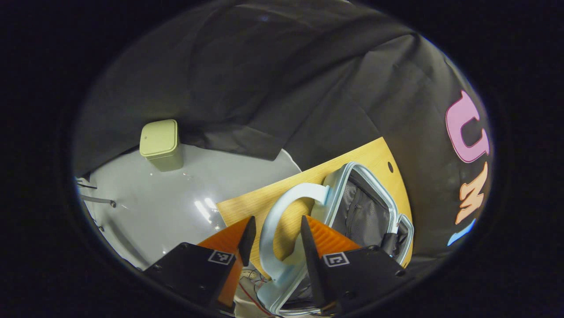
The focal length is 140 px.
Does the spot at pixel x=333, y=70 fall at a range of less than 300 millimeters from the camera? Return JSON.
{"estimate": false}
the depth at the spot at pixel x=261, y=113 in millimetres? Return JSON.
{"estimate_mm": 626}
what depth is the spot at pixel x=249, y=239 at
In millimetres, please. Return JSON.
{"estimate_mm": 104}
